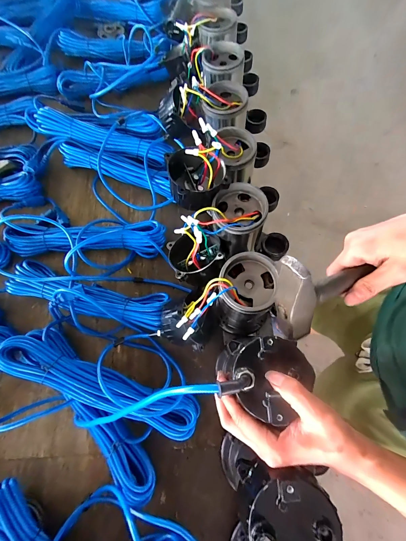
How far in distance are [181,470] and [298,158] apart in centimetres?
206.2

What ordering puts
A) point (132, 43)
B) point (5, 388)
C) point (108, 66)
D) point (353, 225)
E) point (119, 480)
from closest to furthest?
point (119, 480) < point (5, 388) < point (108, 66) < point (132, 43) < point (353, 225)

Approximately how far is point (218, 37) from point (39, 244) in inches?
24.82

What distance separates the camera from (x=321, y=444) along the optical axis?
0.246m

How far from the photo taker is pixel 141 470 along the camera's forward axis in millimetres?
410

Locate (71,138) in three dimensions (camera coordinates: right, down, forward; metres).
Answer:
(-0.332, -0.335, 0.650)

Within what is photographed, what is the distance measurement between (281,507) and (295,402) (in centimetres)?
9.3

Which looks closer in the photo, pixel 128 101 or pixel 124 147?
pixel 124 147

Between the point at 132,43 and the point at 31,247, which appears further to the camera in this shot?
the point at 132,43

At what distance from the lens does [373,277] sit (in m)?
0.277

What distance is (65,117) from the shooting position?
64.1cm

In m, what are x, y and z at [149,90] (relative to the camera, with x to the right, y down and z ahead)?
(-0.168, -0.569, 0.810)

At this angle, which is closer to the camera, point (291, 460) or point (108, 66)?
point (291, 460)

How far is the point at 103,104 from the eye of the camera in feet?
2.469

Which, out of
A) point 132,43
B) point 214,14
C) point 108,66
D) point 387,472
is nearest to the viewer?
point 387,472

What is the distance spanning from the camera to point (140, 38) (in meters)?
0.798

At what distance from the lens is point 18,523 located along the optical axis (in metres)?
0.372

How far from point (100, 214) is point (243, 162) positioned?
386mm

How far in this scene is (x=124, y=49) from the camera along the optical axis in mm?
813

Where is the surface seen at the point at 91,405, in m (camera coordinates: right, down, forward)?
(-0.179, 0.217, 0.412)

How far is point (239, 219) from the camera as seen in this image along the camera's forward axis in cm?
41.9

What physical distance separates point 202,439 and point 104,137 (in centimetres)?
71.2

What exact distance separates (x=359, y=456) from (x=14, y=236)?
2.294ft
